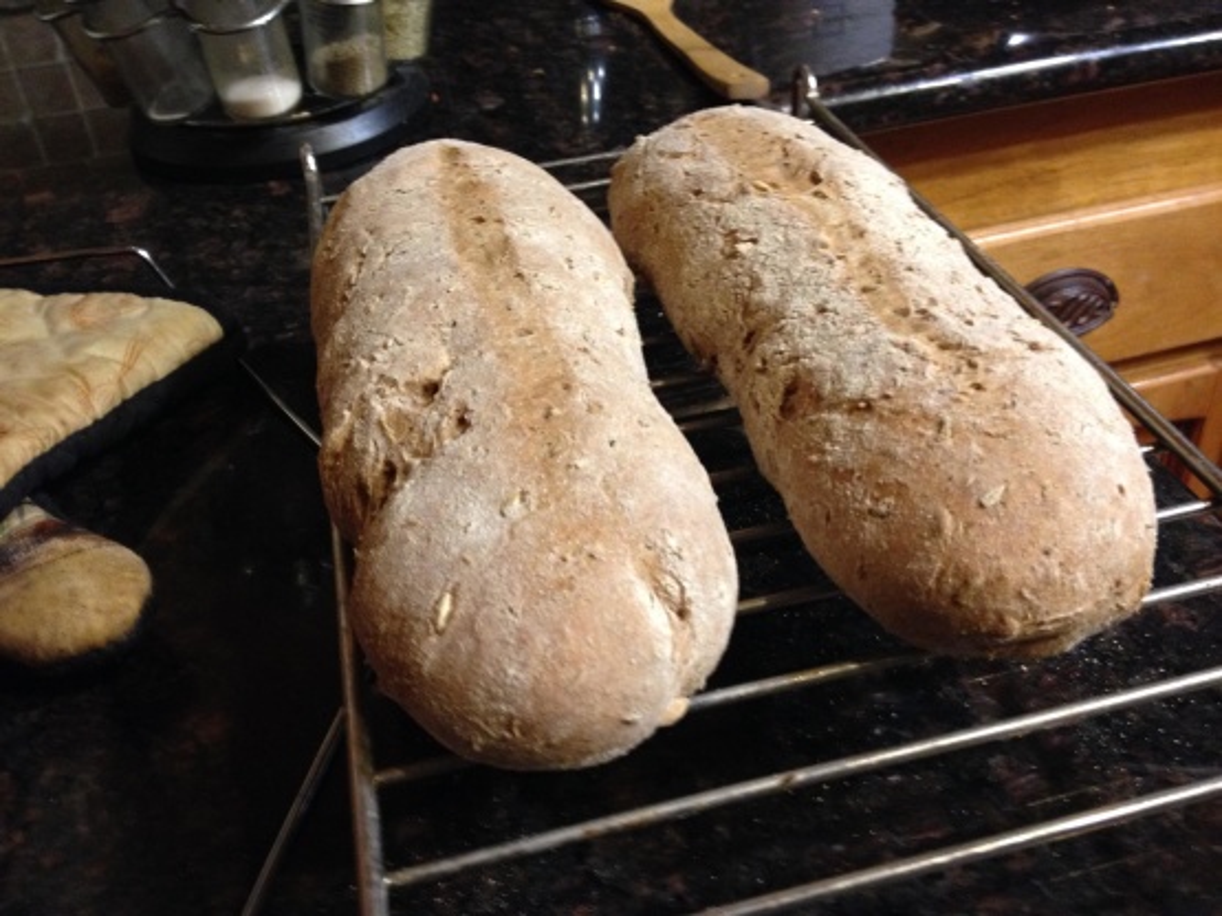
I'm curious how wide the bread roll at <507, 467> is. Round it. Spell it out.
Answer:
twelve centimetres
